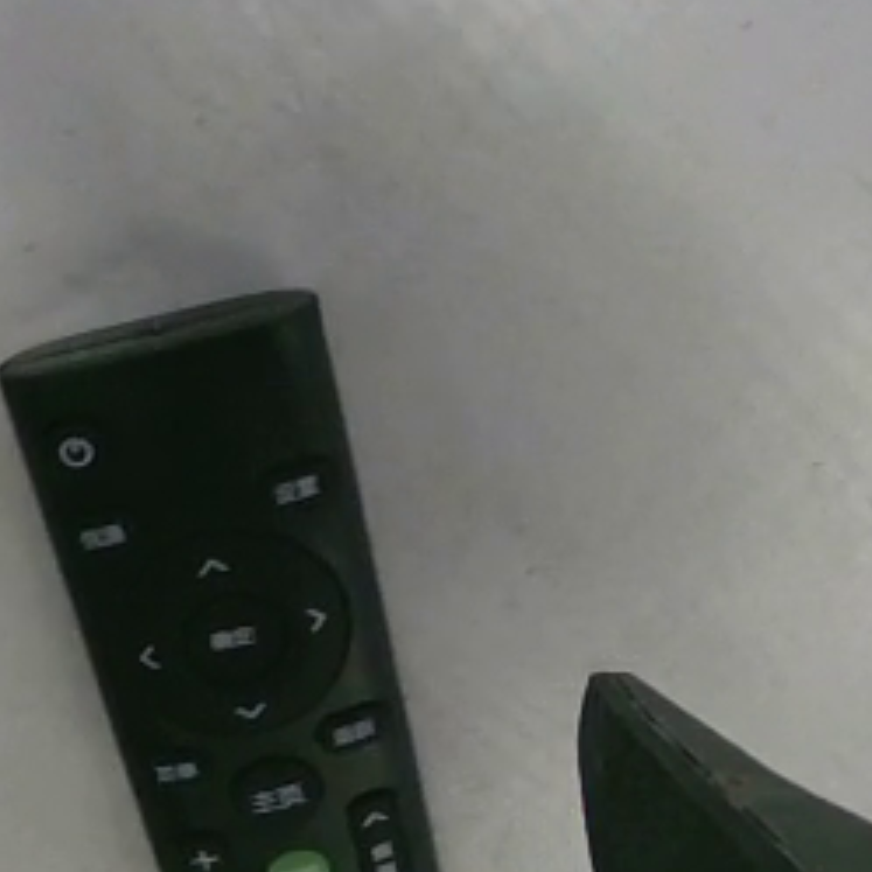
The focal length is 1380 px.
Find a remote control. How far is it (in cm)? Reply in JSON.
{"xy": [176, 432], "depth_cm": 16.4}
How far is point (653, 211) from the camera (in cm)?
17.3
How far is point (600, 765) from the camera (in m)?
0.139
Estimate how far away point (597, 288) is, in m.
0.177
